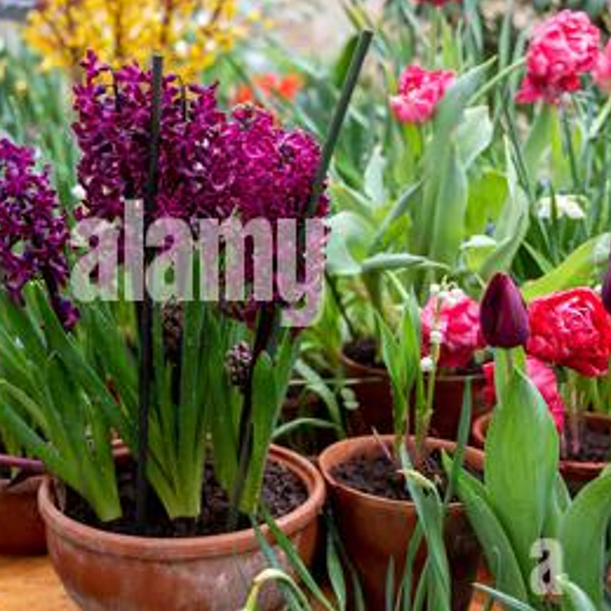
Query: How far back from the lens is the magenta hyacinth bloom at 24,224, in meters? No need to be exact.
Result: That's 1.51 m.
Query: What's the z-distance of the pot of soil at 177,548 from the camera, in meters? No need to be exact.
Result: The depth is 1.54 m.
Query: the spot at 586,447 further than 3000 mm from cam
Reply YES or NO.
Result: NO
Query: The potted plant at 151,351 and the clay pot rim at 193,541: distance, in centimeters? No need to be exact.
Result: I'd say 16 cm.
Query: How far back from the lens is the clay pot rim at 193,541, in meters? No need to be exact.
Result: The depth is 1.55 m.
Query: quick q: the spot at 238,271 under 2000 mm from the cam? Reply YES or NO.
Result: YES
